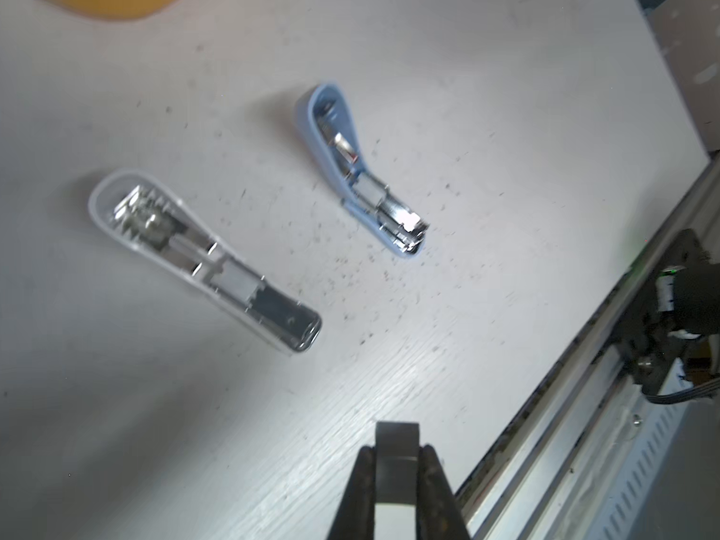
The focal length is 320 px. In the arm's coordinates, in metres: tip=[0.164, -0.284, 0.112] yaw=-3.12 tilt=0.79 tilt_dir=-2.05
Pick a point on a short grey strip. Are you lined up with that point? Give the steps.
Short grey strip: pixel (397, 433)
Where the gripper would land if lowered vertically: (391, 463)
Offset right in the picture ≈ -0.001 m
Offset up in the picture ≈ 0.009 m
Picture right, in the arm's axes = (cos(yaw), sin(yaw)) = (cos(-3.12), sin(-3.12)) = (-1.000, -0.022)
Picture up, in the arm's axes = (-sin(yaw), cos(yaw)) = (0.022, -1.000)
Move = offset right × picture right + offset up × picture up = -0.001 × (-1.000, -0.022) + 0.009 × (0.022, -1.000) = (0.001, -0.009) m
Target = tip + move = (0.164, -0.284) + (0.001, -0.009) = (0.165, -0.293) m
Distance to move = √(0.001² + (-0.009)²) = 0.009 m
Lined up (within 0.02 m)? 0.009 < 0.02, so yes
